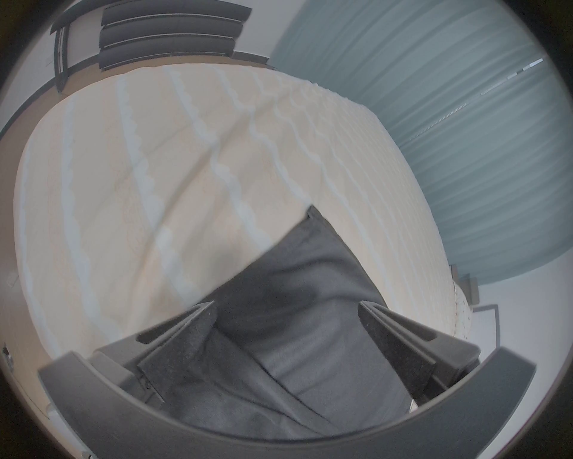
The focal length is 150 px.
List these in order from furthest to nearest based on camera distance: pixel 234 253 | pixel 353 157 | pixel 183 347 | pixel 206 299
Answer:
1. pixel 353 157
2. pixel 234 253
3. pixel 206 299
4. pixel 183 347

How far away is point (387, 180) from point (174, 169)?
496mm

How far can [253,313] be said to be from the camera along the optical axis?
0.117 m

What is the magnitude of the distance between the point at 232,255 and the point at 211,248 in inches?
0.73

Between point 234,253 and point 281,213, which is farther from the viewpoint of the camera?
point 281,213

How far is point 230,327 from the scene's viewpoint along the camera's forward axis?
10.4cm

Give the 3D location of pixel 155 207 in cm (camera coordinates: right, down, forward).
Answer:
(-10.5, -1.8, 10.2)

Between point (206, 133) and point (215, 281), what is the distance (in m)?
0.157

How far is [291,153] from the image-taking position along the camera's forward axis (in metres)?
0.209

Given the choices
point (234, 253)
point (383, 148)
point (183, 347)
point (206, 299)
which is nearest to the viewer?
point (183, 347)

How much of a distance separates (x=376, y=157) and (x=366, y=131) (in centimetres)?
15.1

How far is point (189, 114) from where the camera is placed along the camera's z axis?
14.0 centimetres

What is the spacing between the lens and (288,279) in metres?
0.142

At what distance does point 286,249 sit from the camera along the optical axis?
15.1 centimetres

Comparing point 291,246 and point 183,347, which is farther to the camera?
point 291,246

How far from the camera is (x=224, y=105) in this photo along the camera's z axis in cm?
17.2

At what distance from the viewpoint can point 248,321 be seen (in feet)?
0.368

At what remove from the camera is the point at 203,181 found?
131 mm

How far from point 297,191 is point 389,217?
0.847 feet

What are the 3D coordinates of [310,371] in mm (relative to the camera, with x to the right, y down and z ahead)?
(25, 142, 120)

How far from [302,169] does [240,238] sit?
132mm

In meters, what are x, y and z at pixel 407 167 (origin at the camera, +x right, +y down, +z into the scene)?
(0.744, -0.381, 0.755)
